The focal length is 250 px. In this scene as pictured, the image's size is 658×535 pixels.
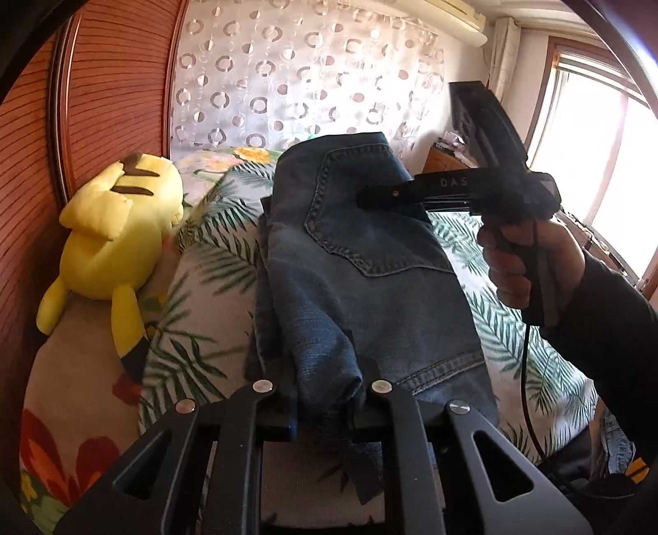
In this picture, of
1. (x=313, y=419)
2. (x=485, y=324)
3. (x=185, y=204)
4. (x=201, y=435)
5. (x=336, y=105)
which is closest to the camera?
(x=201, y=435)

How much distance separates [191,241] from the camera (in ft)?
0.718

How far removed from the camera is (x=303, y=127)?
5.881ft

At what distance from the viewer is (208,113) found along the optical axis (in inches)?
60.05

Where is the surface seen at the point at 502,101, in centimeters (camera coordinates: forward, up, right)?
(138.0, 152.7, 155.3)

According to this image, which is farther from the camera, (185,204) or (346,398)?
(185,204)

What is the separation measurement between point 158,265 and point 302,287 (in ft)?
1.544

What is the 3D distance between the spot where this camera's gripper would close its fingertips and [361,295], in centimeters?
3.4

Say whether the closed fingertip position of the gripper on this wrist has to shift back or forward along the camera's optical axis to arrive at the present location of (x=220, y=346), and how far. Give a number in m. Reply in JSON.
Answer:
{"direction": "forward", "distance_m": 0.021}

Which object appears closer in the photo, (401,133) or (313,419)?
(313,419)

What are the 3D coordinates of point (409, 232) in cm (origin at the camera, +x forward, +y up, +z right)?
(17.4, 3.2, 6.2)

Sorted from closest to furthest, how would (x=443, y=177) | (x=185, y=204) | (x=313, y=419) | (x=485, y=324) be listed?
(x=313, y=419), (x=443, y=177), (x=485, y=324), (x=185, y=204)

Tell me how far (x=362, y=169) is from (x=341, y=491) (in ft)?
0.703

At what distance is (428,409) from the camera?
0.231 ft

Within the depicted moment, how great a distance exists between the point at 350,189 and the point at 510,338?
228 mm

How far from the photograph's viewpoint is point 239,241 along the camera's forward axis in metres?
0.235

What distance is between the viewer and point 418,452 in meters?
0.049

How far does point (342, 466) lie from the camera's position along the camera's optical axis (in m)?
0.110

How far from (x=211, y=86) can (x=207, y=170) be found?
1.225 metres

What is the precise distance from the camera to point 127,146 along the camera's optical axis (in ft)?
1.886

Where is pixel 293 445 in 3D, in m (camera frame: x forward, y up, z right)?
(0.115, -0.091, -0.016)

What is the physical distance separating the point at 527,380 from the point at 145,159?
2.494 feet

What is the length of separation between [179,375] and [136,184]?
48.0 cm

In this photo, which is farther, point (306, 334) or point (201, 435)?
point (306, 334)

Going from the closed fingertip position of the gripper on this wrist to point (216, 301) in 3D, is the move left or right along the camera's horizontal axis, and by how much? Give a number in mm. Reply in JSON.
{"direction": "left", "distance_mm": 79}

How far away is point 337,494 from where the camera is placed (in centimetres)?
9.6

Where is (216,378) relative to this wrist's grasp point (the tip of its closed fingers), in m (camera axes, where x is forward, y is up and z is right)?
(0.004, -0.026, -0.065)
